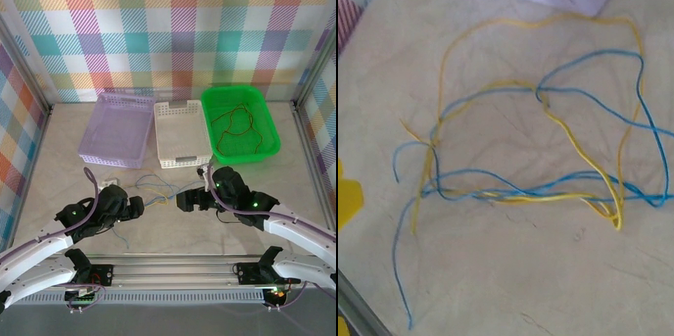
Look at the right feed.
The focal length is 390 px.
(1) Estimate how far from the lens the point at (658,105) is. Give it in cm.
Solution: 27.4 centimetres
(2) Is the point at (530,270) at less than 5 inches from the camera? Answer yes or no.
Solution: no
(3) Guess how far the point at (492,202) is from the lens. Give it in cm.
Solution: 33.5 centimetres
